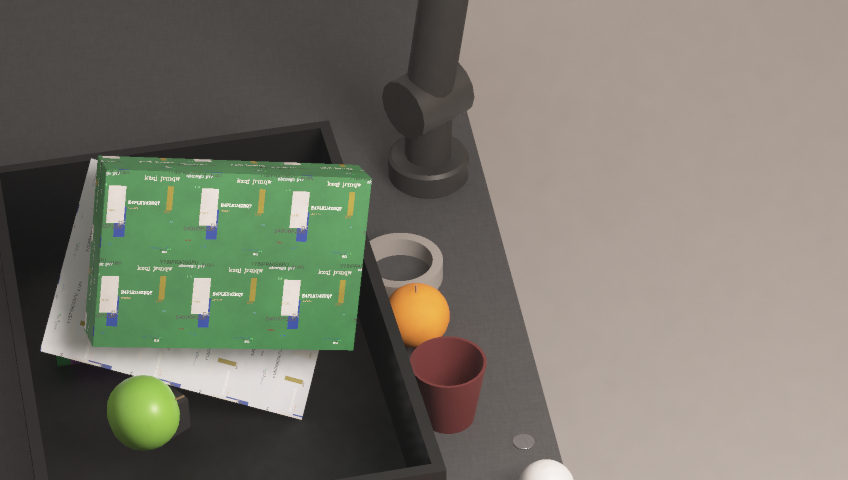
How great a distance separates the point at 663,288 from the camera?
3.94 meters

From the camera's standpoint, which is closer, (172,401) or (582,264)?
(172,401)

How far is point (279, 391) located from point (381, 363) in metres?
0.12

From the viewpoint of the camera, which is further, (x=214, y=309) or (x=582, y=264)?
(x=582, y=264)

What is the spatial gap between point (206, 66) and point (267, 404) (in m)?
0.68

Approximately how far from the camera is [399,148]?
3020mm

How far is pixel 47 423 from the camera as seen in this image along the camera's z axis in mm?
2694

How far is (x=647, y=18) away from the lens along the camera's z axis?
14.851 ft

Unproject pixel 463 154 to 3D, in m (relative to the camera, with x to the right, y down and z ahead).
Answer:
(0.048, -0.104, 3.010)

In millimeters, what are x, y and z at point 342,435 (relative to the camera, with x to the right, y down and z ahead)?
(-88, 211, 2677)

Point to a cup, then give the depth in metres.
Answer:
(449, 381), 2.712 metres

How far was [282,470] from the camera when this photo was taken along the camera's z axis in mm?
2636

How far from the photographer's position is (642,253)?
4007 mm

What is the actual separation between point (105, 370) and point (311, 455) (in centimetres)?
27.0

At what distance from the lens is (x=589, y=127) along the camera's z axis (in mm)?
4271

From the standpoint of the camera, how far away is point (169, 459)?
2.65 metres

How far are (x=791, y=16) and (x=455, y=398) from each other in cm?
207.7
